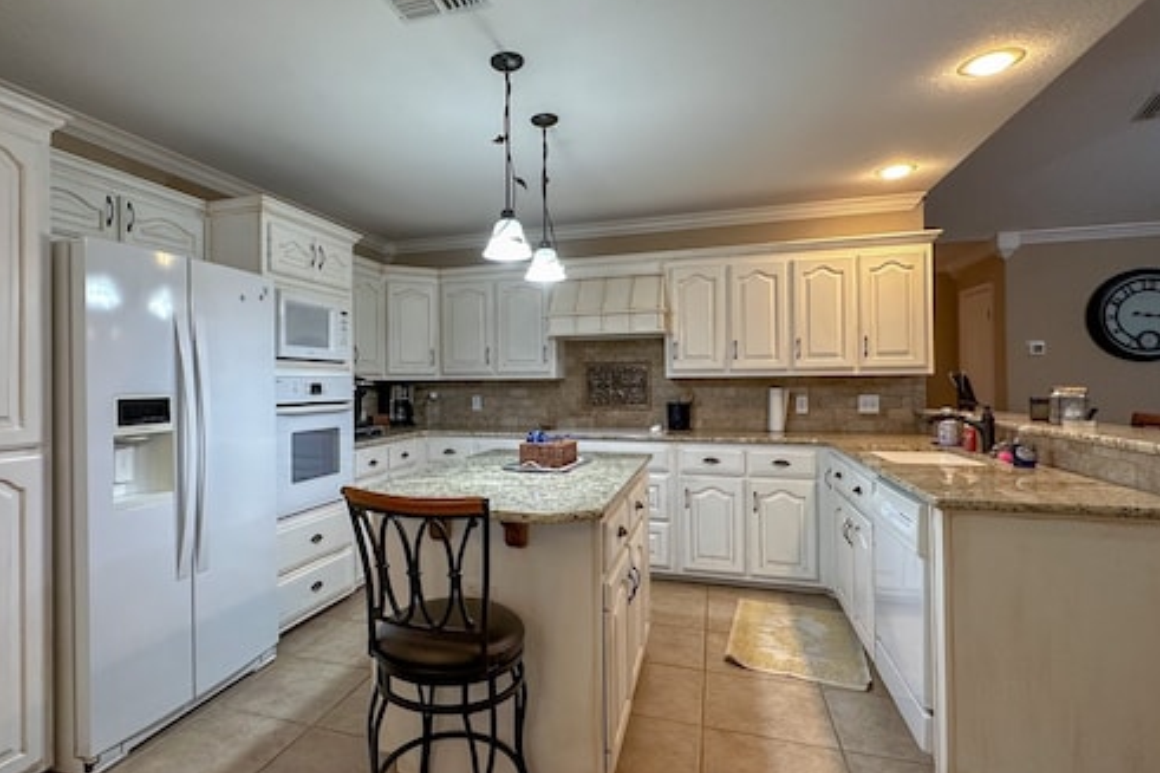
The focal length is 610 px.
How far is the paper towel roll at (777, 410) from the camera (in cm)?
418.4
